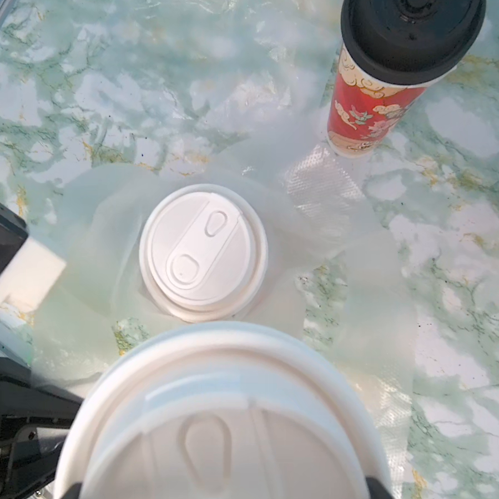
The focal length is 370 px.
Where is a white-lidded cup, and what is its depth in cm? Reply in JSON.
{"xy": [222, 452], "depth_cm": 8.2}
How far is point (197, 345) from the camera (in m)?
0.095
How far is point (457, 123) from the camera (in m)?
0.405
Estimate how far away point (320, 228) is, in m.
0.414
